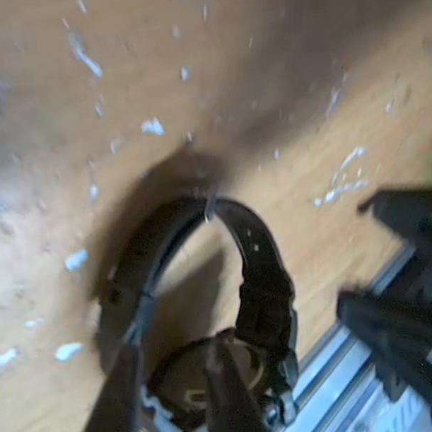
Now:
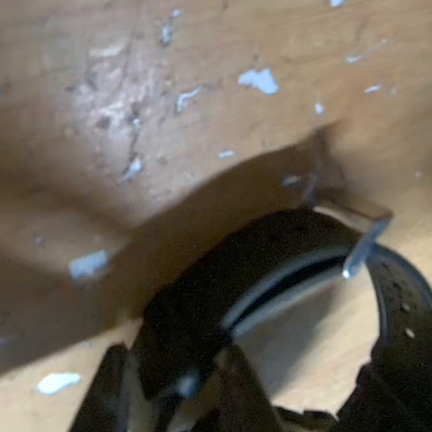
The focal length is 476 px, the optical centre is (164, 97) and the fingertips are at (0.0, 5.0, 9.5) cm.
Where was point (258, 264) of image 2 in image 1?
[159, 233]
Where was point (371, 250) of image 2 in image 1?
[217, 202]
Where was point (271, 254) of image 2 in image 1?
[165, 225]
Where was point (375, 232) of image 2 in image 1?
[214, 191]
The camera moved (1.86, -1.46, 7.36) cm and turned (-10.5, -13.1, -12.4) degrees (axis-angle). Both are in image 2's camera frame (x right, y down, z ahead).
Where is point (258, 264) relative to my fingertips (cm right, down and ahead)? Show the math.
Same point in image 1: (159, 233)
Lens distortion: small
Corrected for the turn = (159, 233) rotated by (10.5, 13.1, 12.4) degrees = (248, 152)
Disparity in y = 152 - 264 = -112 px
Pixels from centre = 152 - 97 = 55 px
Depth = (focal length × move down - pixels from centre × move ahead) / disparity = (476 × (-1.46) - 55 × 7.36) / (-112) = (-694.96 - 404.8) / (-112) = -1099.76 / (-112) = 9.8 cm
Right of the camera ≈ 1.9 cm
Down from the camera ≈ 3.2 cm
Offset = (right, down, depth) - fingertips = (1.9, 3.2, 9.8) - (0.0, 5.0, 9.5) = (1.9, -1.8, 0.3) cm
Between the fingers? maybe
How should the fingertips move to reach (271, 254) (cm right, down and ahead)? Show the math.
Same point in image 1: (165, 225)
Lens distortion: small
Corrected for the turn = (165, 225) rotated by (10.5, 13.1, 12.4) degrees = (255, 146)
Disparity in y = 146 - 254 = -108 px
Pixels from centre = 146 - 97 = 49 px
Depth = (focal length × move down - pixels from centre × move ahead) / disparity = (476 × (-1.46) - 49 × 7.36) / (-108) = (-694.96 - 360.64) / (-108) = -1055.6 / (-108) = 9.8 cm
Right of the camera ≈ 2.2 cm
Down from the camera ≈ 3.0 cm
Offset = (right, down, depth) - fingertips = (2.2, 3.0, 9.8) - (0.0, 5.0, 9.5) = (2.2, -2.0, 0.3) cm
Between the fingers? maybe
